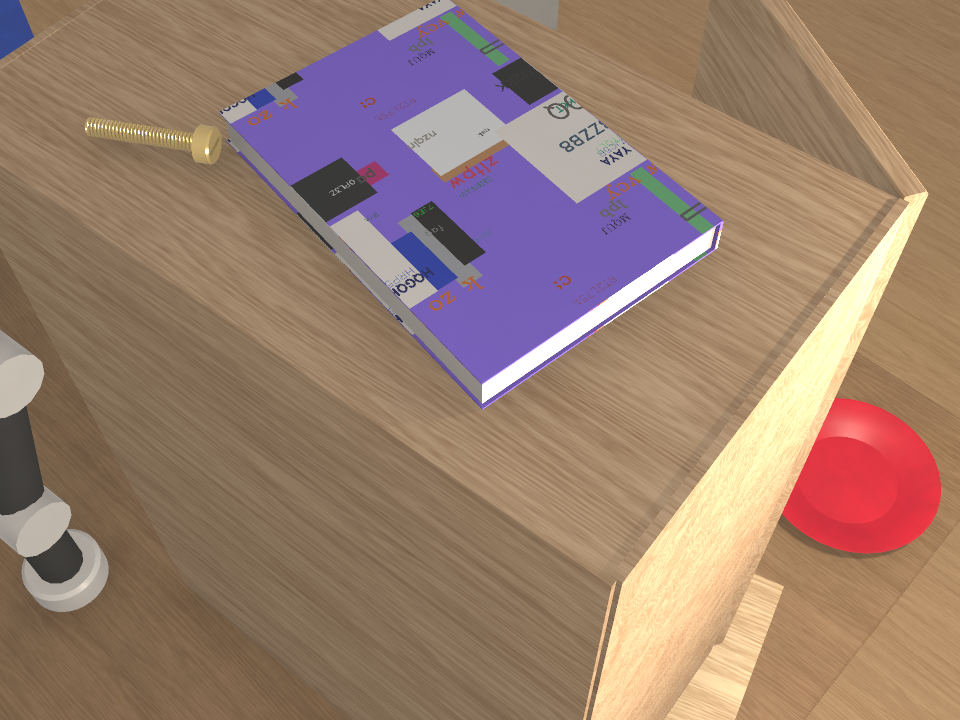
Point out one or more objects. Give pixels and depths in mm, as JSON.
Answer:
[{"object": "bolt", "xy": [194, 142], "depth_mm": 564}]

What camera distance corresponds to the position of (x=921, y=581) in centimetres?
177.2

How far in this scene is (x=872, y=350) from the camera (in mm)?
2023

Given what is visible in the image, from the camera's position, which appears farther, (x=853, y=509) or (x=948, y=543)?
(x=948, y=543)

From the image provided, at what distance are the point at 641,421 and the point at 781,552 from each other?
694 millimetres

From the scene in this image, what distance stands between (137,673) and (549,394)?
2.357ft

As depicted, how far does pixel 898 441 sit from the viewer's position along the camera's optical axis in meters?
1.180

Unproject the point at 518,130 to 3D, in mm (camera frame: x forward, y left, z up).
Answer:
(561, -19, 113)

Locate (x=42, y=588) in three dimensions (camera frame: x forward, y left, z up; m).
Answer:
(1.071, 0.413, -0.216)

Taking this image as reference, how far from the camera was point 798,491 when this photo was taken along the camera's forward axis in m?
1.155

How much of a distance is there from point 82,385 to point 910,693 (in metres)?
1.349

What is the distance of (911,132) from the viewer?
2.331m

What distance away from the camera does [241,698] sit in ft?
3.430

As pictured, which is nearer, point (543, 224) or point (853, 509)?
point (543, 224)

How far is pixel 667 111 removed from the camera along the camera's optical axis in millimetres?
597

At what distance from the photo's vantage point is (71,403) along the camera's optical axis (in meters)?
1.230

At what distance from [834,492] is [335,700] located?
538mm

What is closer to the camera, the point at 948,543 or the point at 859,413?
the point at 859,413
